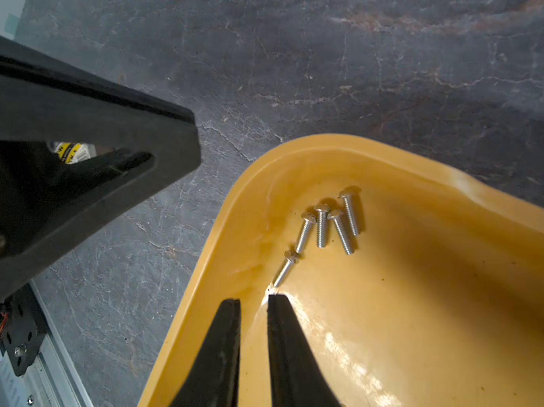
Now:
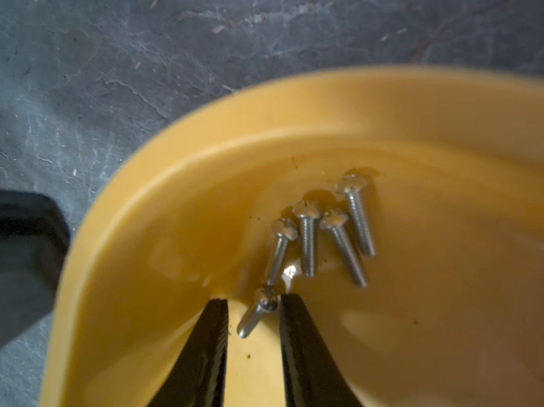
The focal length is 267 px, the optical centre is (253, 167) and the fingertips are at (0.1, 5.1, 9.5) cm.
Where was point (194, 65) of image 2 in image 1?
[259, 122]
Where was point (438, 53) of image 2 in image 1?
[387, 126]
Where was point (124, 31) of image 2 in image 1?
[220, 100]
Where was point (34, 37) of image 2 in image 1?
[163, 98]
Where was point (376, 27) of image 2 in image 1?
[357, 112]
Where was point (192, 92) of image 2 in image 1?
[256, 136]
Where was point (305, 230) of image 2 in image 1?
[320, 218]
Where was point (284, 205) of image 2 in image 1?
[310, 205]
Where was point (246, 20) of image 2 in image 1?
[291, 102]
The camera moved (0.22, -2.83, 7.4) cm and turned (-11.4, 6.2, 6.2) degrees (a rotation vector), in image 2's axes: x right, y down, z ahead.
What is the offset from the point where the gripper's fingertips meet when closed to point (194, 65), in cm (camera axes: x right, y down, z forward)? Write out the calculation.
In image 1: (259, 122)
Lens distortion: small
Without the rotation = (259, 122) rotated by (11.4, -6.2, -6.2) degrees = (221, 66)
Parallax in x = 221 - 194 = 27 px
Pixels from centre = 221 - 253 = -32 px
Depth = (focal length * move right - pixels from centre * move ahead) / parallax = (267 * 0.22 - (-32) * 7.4) / 27 = (58.74 - (-236.8)) / 27 = 295.54 / 27 = 10.9 cm
Right of the camera: about -2.4 cm
Down from the camera: about -3.9 cm
From the fingertips = (right, down, depth) - fingertips = (-2.4, -3.9, 10.9) - (0.1, 5.1, 9.5) = (-2.5, -9.0, 1.4) cm
Between the fingers? no
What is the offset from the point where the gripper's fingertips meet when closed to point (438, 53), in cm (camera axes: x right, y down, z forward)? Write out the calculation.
In image 1: (387, 126)
Lens distortion: small
Without the rotation = (387, 126) rotated by (11.4, -6.2, -6.2) degrees = (351, 59)
Parallax in x = 351 - 438 = -87 px
Pixels from centre = 351 - 253 = 98 px
Depth = (focal length * move right - pixels from centre * move ahead) / parallax = (267 * 0.22 - 98 * 7.4) / (-87) = (58.74 - 725.2) / (-87) = -666.46 / (-87) = 7.7 cm
Right of the camera: about 5.3 cm
Down from the camera: about -3.0 cm
From the fingertips = (right, down, depth) - fingertips = (5.3, -3.0, 7.7) - (0.1, 5.1, 9.5) = (5.2, -8.1, -1.8) cm
Between the fingers? no
